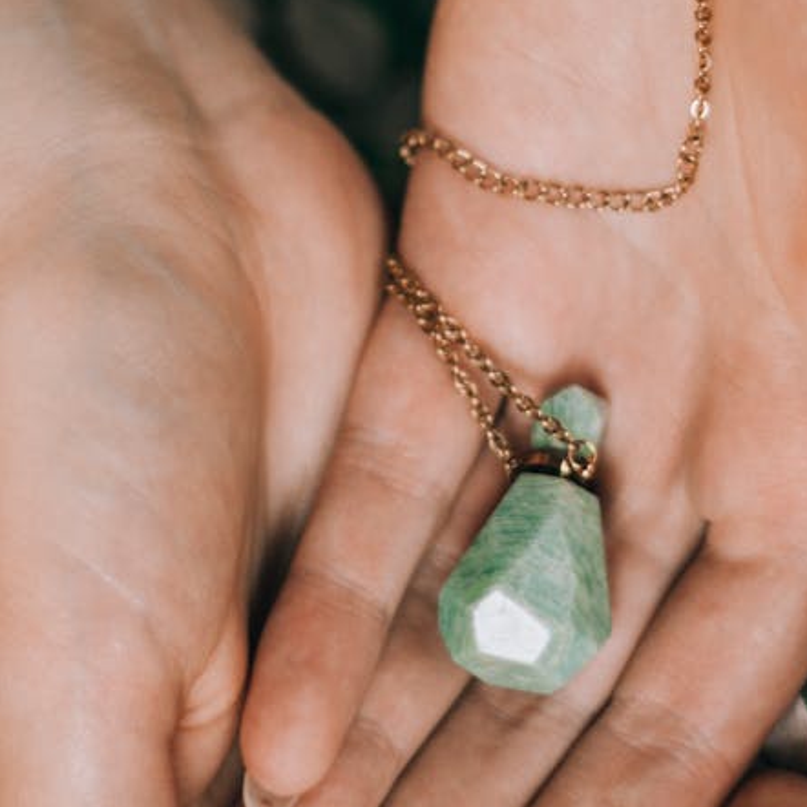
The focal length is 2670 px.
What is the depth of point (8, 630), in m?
0.304
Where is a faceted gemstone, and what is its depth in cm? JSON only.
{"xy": [535, 572], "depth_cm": 32.1}
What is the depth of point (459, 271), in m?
0.355
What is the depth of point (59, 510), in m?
0.308
